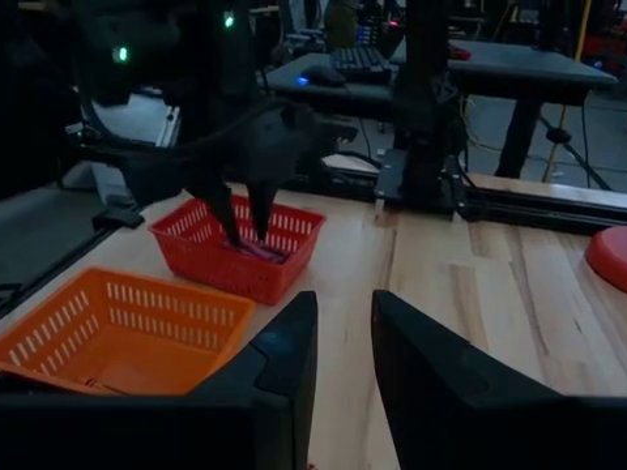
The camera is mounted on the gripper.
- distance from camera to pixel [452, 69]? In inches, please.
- Its depth is about 37.5 in.
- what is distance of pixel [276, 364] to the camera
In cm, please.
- About 6.8 cm from the camera.
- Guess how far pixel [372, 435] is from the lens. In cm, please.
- Pixel [372, 435] sits about 30.0 cm away.
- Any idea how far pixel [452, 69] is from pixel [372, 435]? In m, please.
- Looks like 0.870 m.
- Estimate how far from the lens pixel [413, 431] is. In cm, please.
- Roughly 7.9 cm.
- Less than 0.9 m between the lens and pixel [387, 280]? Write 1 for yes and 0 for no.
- 1
